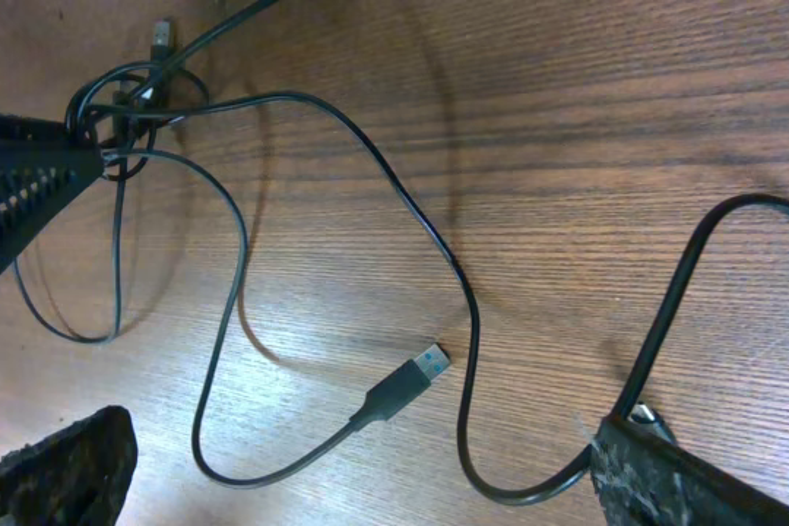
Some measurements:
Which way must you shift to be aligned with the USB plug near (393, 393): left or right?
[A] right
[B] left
[A] right
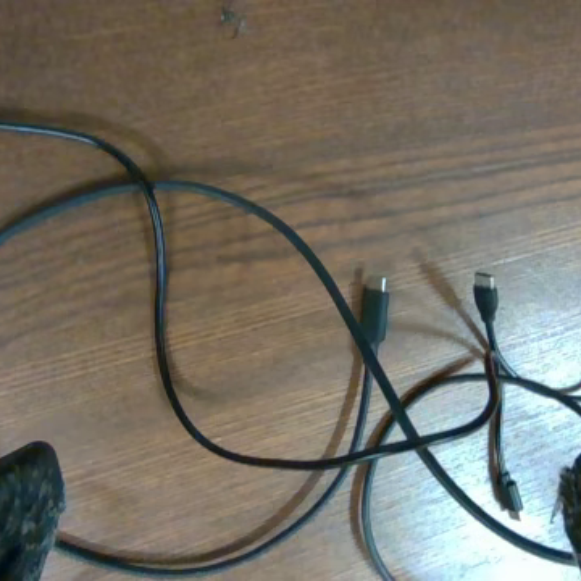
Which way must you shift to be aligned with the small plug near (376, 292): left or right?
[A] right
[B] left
[A] right
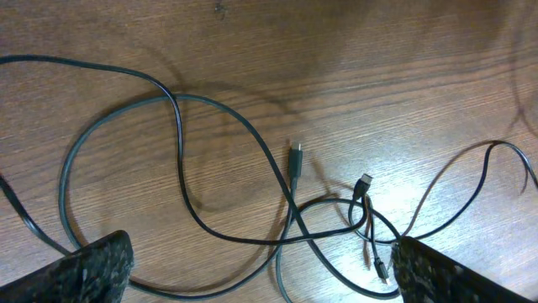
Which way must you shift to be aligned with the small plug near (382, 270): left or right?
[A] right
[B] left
[A] right
